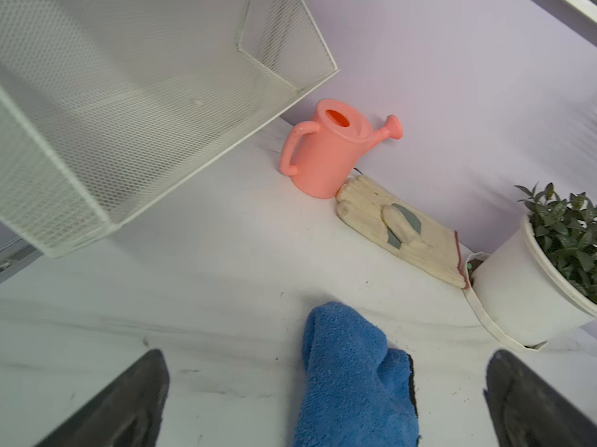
Operator: What distance is the blue rag from the robot's fingertips?
A. 6 in
B. 20 in
C. 9 in
D. 14 in
Robot: C
